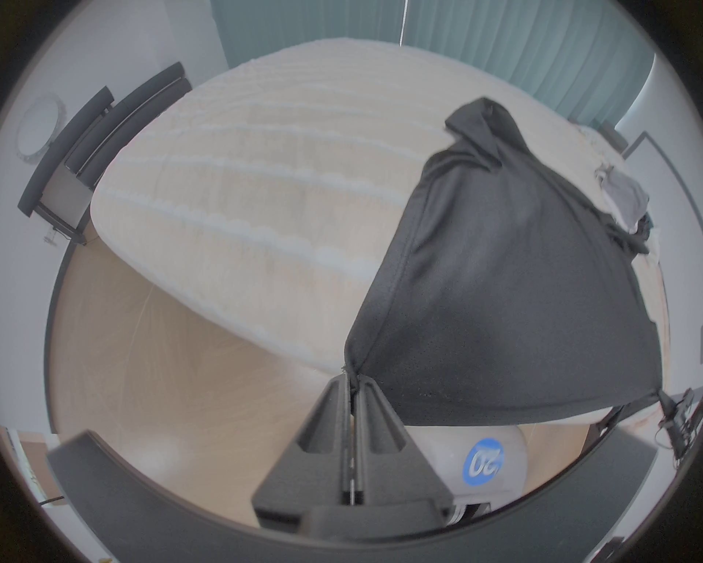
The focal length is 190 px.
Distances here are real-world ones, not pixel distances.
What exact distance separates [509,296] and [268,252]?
0.20m

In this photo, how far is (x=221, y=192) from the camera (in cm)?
15.9

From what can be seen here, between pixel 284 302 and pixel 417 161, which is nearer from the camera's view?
pixel 284 302

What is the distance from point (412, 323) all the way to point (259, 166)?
211 millimetres

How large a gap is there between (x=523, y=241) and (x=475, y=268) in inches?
2.58

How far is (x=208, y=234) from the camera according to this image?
0.476ft

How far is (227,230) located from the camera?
0.479 ft

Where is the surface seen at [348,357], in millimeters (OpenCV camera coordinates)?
(-1, 44, 107)

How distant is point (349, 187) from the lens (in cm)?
16.1

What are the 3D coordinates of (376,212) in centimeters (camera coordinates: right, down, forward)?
(2.1, -5.7, 15.2)

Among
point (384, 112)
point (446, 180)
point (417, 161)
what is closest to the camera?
point (446, 180)

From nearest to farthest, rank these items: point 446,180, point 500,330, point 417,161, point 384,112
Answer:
point 500,330 < point 446,180 < point 417,161 < point 384,112

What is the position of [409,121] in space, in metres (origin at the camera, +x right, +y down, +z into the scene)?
(0.079, -0.216, 0.204)

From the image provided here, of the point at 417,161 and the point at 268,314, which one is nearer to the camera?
the point at 268,314

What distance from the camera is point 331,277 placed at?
135 millimetres

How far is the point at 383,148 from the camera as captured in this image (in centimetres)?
18.1

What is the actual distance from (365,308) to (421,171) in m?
0.15

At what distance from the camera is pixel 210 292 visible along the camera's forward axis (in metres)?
0.13

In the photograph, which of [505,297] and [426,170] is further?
[426,170]

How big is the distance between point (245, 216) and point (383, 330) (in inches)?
5.82

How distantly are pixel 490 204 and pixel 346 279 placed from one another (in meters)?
0.15

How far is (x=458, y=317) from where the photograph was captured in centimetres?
12.6

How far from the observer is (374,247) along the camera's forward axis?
0.14m
